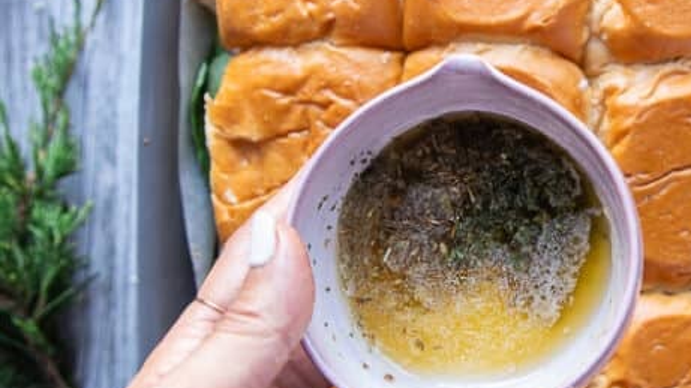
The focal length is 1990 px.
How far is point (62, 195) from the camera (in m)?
0.718
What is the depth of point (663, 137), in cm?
62.8
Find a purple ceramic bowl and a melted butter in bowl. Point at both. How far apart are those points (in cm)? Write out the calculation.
Purple ceramic bowl: pixel (430, 387), depth ~ 55.5 cm
Melted butter in bowl: pixel (471, 246), depth ~ 56.6 cm
Gap across the image ~ 4.1 cm
Depth gap = 56.6 - 55.5 = 1.1 cm
Distance = sqrt(gap across the image**2 + depth gap**2) = sqrt(4.1**2 + 1.1**2) = 4.2 cm
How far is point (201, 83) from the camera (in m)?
0.669
